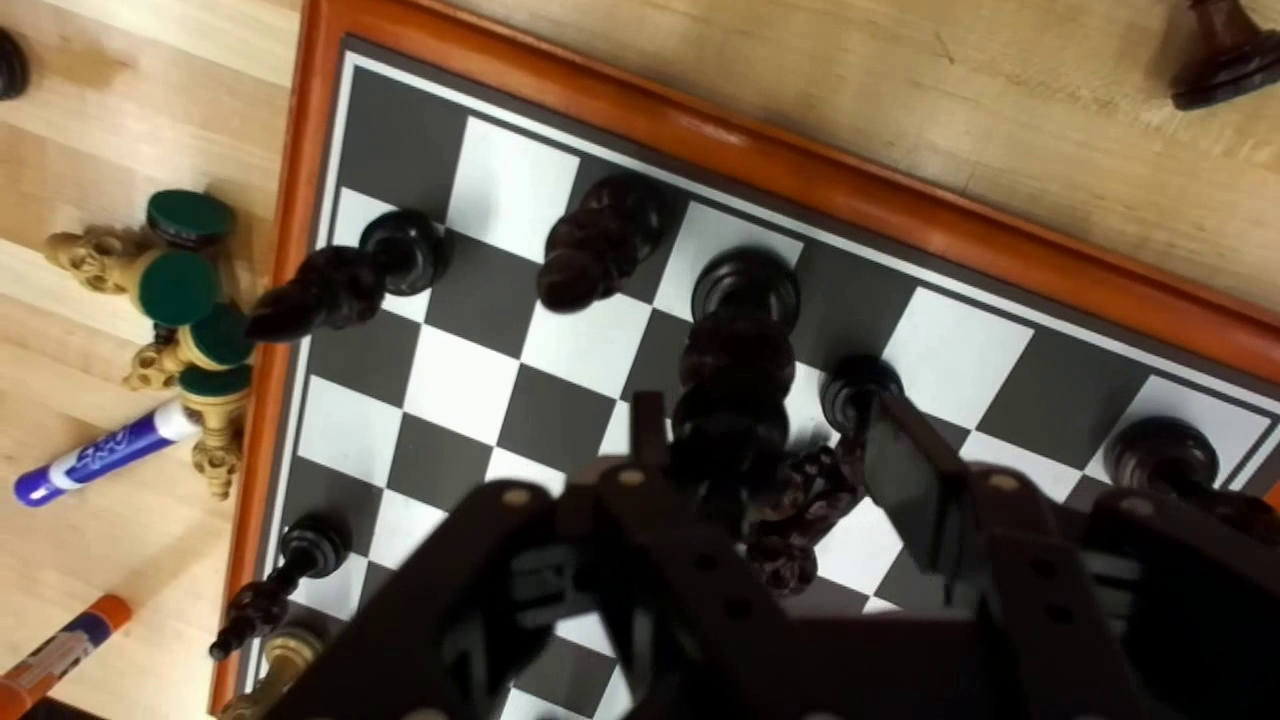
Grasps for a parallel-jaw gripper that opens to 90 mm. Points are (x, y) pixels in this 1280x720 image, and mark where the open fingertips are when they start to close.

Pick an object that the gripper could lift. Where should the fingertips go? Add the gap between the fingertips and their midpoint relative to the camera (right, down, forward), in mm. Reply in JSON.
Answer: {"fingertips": [[228, 560], [311, 629]], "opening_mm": 42, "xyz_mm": [-146, 93, 289]}

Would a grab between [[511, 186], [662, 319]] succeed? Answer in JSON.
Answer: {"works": true}

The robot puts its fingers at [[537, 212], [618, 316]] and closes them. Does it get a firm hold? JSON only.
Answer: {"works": true}

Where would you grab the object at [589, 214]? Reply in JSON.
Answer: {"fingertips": [[540, 329], [646, 178]]}

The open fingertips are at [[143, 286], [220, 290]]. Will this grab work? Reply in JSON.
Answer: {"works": true}

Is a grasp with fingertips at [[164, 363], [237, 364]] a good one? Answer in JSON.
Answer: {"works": false, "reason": "slips"}

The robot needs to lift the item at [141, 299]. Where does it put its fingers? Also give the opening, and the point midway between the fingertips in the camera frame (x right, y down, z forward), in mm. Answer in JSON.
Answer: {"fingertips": [[111, 274], [255, 302]], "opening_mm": 61, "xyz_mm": [-175, -28, 281]}

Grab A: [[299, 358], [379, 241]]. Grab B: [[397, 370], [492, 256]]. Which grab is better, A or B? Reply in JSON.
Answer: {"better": "A", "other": "misses"}

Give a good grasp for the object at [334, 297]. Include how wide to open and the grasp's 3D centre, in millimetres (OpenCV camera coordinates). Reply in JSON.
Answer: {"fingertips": [[239, 238], [411, 338]], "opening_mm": 57, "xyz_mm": [-92, -21, 214]}

